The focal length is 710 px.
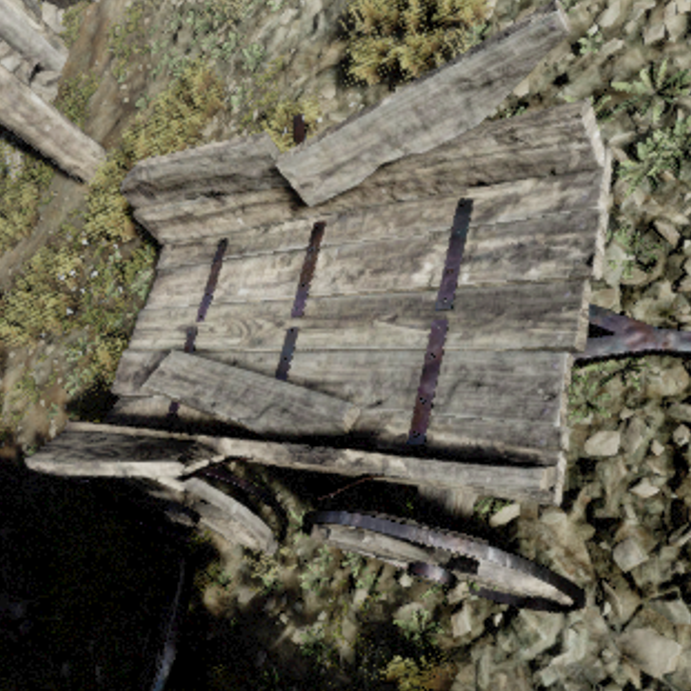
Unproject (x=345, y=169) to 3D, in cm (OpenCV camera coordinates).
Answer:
(-2, -88, 364)

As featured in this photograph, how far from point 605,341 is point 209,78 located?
4564 mm

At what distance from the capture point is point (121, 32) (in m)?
7.61

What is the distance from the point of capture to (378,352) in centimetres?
355

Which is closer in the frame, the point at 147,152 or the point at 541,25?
the point at 541,25

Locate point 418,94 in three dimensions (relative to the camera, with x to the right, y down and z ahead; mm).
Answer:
(302, -1100, 3222)

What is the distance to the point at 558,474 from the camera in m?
2.86

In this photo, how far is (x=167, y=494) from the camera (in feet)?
13.8

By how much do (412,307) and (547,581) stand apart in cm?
138

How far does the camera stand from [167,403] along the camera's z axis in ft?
14.2

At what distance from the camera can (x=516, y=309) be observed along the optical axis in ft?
10.5

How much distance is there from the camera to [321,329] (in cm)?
382

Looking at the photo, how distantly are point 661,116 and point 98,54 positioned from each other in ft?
20.5

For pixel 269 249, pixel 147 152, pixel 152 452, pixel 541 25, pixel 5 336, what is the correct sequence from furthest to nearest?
1. pixel 5 336
2. pixel 147 152
3. pixel 269 249
4. pixel 152 452
5. pixel 541 25

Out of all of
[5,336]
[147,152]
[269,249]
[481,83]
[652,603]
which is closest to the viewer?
[481,83]

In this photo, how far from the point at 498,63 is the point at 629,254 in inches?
53.6

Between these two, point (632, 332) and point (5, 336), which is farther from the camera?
point (5, 336)

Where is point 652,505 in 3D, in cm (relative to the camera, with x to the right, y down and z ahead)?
(140, 75, 349)

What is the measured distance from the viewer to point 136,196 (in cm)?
473

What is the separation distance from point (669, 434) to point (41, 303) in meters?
5.49

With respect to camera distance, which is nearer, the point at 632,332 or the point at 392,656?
the point at 632,332

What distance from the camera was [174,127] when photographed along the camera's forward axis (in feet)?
20.6

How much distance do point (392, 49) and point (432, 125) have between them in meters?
2.10
